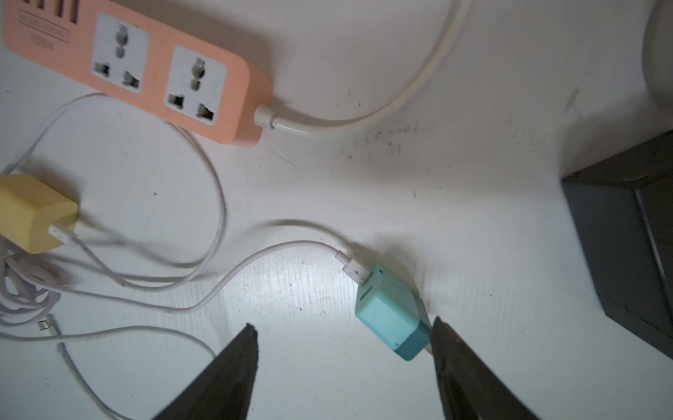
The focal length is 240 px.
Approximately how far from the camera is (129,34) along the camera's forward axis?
137mm

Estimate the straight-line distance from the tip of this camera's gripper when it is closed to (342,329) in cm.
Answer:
10.7

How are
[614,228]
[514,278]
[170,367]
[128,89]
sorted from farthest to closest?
[170,367], [514,278], [128,89], [614,228]

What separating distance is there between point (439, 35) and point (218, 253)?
0.216 metres

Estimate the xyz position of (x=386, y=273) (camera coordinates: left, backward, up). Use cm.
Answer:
(-3.2, -17.1, -4.6)

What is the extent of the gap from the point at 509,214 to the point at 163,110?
234 millimetres

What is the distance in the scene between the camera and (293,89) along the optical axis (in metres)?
0.164

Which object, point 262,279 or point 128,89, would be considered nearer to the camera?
point 128,89

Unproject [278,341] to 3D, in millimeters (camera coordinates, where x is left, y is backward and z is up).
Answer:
(54, -200, -107)

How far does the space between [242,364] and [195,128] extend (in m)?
0.127

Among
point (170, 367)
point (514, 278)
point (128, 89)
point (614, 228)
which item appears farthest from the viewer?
point (170, 367)

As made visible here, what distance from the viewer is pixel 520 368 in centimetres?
18.5

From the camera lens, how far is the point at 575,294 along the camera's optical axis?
17.0 centimetres

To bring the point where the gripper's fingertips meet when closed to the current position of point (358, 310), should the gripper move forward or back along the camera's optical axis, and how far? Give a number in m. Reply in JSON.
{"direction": "forward", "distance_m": 0.051}

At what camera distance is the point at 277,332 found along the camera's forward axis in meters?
0.199

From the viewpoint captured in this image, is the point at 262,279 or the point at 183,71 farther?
the point at 262,279

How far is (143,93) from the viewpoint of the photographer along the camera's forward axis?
0.142 meters

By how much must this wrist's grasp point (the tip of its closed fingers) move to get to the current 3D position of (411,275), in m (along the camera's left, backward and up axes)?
(-0.052, -0.085, 0.001)

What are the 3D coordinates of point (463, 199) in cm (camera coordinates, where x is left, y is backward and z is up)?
(-8.6, -16.7, 0.4)

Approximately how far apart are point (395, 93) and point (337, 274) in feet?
0.425

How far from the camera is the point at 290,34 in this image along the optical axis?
158 millimetres

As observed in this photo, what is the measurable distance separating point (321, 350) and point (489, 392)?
16.0 centimetres

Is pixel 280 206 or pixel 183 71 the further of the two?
pixel 280 206

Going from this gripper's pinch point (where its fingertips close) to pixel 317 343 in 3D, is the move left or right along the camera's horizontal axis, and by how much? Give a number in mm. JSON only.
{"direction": "left", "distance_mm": 21}

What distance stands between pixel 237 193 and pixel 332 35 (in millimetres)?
124

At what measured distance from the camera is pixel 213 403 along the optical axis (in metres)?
0.066

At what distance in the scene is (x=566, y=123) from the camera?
5.91 inches
